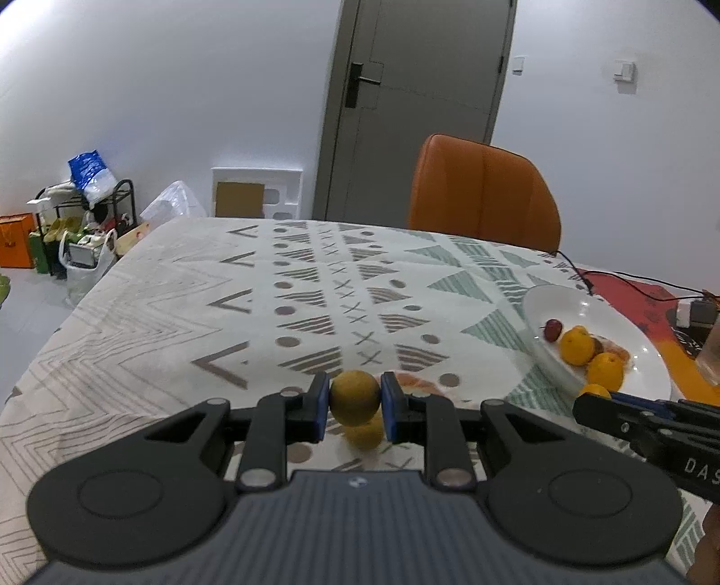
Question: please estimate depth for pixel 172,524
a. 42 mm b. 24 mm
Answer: a

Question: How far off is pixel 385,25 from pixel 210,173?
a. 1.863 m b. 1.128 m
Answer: b

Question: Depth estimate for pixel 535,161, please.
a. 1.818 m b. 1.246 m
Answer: b

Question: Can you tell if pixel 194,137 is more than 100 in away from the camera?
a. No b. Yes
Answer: a

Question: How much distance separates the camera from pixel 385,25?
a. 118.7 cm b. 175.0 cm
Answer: a

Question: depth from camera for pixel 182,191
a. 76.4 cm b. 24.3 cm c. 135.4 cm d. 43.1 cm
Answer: c

